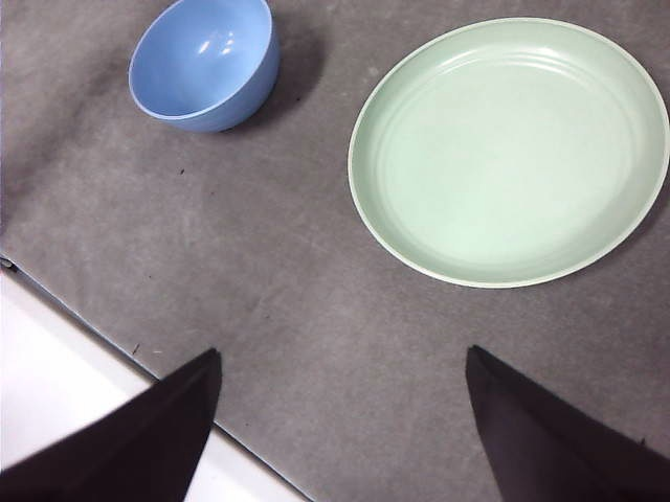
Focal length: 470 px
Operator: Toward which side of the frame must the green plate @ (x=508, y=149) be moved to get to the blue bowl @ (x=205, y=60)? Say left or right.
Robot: Left
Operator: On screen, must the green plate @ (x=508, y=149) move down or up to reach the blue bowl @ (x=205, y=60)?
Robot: Up
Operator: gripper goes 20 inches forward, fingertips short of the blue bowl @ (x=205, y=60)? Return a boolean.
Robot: False
